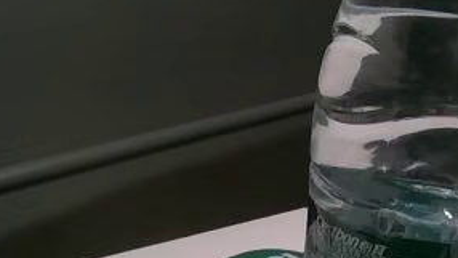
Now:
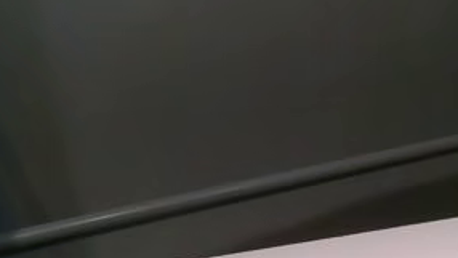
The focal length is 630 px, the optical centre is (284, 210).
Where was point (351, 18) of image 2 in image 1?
out of view
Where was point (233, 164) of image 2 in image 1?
out of view
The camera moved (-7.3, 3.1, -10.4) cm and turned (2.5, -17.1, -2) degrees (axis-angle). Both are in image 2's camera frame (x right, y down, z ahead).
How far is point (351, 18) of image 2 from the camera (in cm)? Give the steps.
Same point in image 1: out of view, so can't triangulate
Depth by eye ≈ 85.2 cm
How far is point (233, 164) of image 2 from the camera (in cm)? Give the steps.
Same point in image 1: out of view, so can't triangulate
Depth by eye ≈ 85.6 cm
